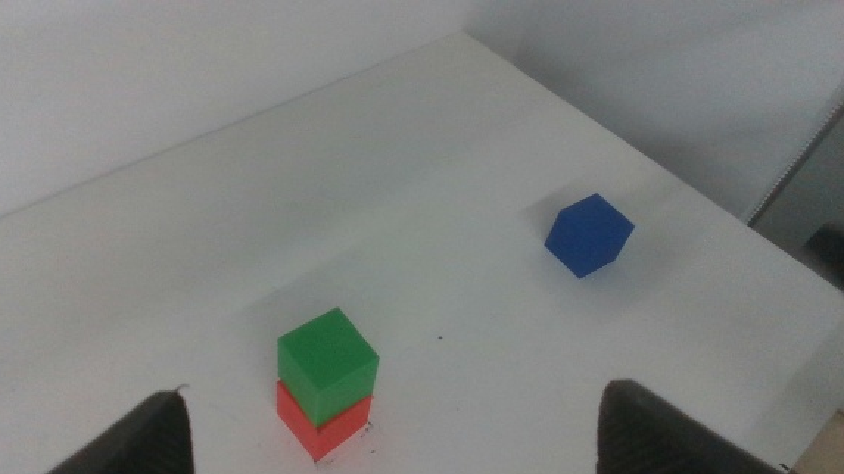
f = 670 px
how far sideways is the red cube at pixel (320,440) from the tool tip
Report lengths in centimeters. Best guess: 4 cm to the left.
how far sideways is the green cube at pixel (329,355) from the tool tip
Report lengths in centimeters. Best guess: 3 cm to the left.
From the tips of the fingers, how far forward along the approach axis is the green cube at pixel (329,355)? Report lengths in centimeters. 29 cm.
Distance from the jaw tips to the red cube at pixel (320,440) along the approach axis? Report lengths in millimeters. Approx. 304 mm.
